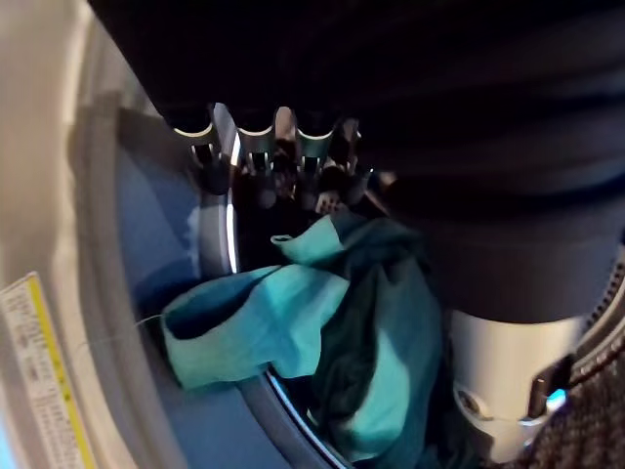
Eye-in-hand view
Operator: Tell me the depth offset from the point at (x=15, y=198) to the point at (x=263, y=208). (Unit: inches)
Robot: 2.7
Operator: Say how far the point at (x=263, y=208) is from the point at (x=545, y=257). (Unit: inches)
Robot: 5.2
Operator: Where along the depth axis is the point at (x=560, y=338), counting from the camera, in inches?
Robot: 3.5
